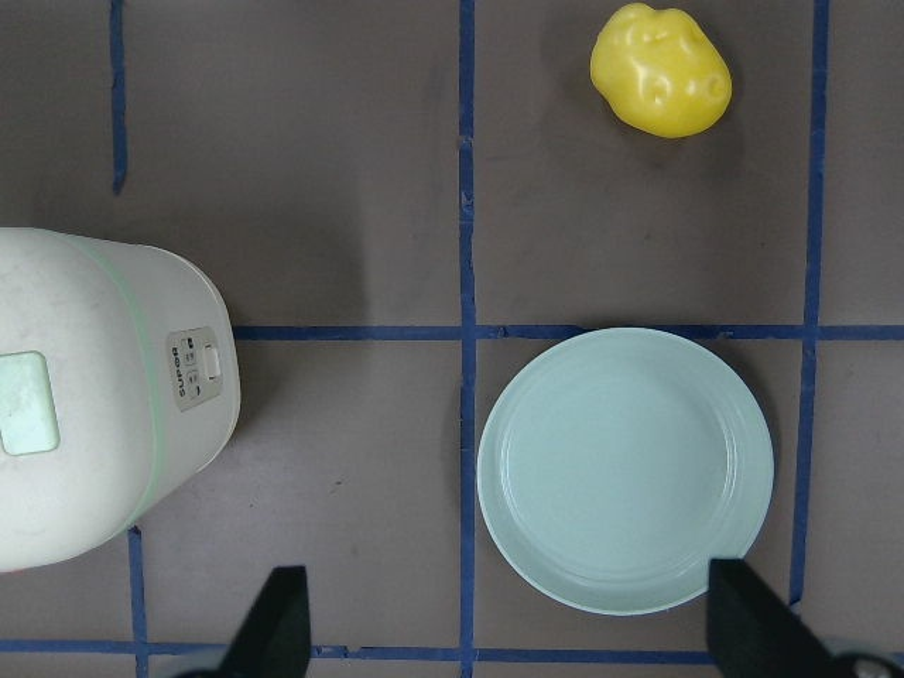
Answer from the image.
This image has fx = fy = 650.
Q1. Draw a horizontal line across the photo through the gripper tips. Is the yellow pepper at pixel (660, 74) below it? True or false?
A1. false

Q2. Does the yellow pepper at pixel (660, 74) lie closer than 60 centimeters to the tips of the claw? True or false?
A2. true

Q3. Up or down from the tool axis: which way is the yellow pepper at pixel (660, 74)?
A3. up

